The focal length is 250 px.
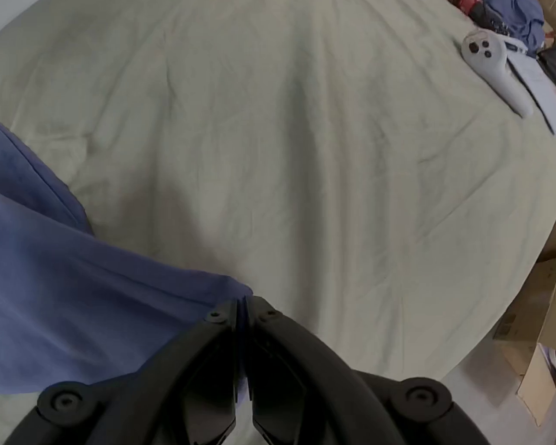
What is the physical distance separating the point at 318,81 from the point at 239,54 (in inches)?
2.87

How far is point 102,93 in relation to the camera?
0.159m

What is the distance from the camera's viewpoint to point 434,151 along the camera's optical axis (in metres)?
0.169

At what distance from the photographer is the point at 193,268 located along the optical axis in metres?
0.139

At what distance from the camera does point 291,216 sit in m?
0.148

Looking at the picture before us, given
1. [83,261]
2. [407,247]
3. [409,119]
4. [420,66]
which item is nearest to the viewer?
[83,261]

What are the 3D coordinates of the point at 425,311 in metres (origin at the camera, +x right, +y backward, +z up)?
(0.102, -0.145, -0.062)

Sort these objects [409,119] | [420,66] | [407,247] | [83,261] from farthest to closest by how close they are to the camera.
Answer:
1. [420,66]
2. [409,119]
3. [407,247]
4. [83,261]

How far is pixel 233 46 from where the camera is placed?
0.594 ft

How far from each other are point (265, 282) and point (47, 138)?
0.737 feet

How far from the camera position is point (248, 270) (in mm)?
142

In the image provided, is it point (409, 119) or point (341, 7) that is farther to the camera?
point (341, 7)

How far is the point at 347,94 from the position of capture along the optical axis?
0.570ft

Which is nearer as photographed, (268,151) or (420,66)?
(268,151)

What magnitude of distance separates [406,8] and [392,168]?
0.986ft

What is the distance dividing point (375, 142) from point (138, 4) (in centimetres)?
34.9

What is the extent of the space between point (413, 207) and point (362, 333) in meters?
0.089

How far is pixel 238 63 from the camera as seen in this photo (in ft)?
0.573

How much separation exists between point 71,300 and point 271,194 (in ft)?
0.493

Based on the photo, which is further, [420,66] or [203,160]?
[420,66]

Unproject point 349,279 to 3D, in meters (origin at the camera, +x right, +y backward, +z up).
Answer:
(0.044, -0.145, -0.035)

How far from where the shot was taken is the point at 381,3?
23.2 centimetres

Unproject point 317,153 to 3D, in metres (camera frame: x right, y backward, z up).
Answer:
(0.027, -0.158, 0.045)
